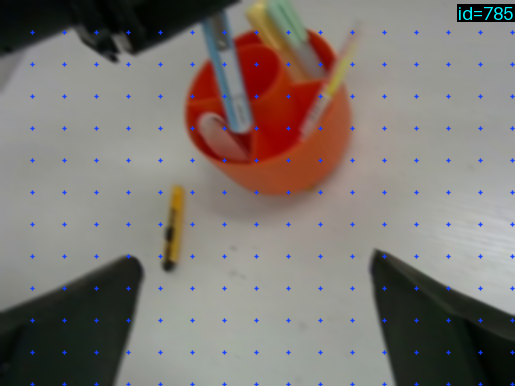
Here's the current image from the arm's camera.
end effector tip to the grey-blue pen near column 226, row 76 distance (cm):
17.5
